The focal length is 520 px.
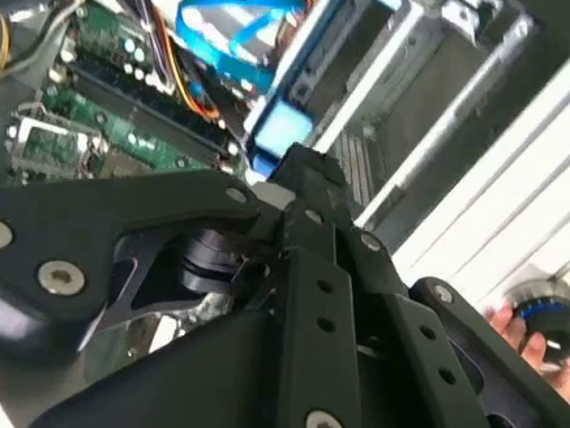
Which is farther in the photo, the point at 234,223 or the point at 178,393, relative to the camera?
the point at 234,223

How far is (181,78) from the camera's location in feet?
1.157

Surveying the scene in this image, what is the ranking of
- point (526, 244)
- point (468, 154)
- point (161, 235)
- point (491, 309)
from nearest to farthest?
1. point (161, 235)
2. point (468, 154)
3. point (526, 244)
4. point (491, 309)

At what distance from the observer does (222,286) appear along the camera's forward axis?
10.9cm

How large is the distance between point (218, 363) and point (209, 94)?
0.291 metres

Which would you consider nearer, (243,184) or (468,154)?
(243,184)

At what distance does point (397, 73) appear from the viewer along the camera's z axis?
40.0cm

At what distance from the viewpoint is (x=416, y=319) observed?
0.097 metres

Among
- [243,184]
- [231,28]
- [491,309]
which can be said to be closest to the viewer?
[243,184]

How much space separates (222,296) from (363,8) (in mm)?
177

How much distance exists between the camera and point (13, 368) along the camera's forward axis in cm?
6.6

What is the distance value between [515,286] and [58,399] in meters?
0.506

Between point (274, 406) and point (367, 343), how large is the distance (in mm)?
44

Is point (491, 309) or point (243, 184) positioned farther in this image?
point (491, 309)

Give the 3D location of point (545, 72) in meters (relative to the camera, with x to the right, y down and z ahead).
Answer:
(0.114, -0.062, 0.226)

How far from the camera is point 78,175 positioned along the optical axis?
0.449 m

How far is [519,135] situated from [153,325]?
1.234ft

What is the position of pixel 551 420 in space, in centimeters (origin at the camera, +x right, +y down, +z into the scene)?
(4.7, 3.7, 9.2)

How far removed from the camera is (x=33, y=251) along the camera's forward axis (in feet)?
0.234

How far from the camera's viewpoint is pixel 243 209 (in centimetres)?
11.2

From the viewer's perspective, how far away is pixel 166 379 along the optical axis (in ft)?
0.224

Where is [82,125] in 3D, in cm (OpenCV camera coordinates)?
(-16.7, -7.3, 42.3)

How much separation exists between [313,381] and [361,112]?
14.48 inches
